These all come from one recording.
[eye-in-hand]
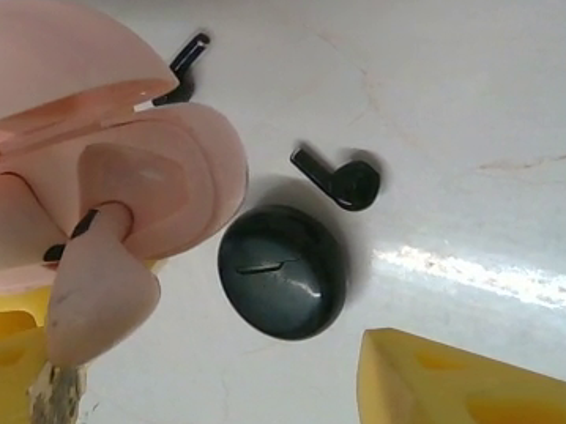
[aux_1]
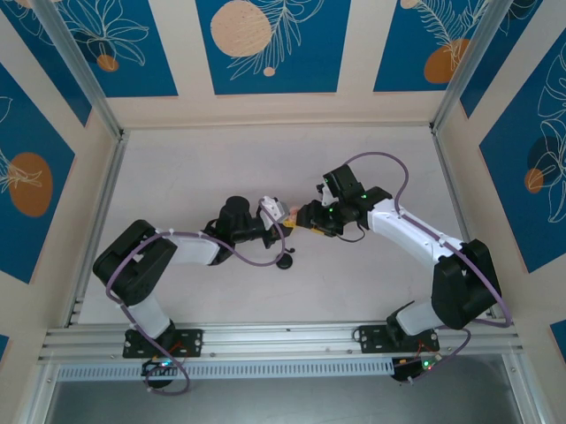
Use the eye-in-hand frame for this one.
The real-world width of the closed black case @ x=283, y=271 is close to 1.8 inches.
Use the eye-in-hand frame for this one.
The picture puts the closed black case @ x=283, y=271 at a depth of 8.3 inches.
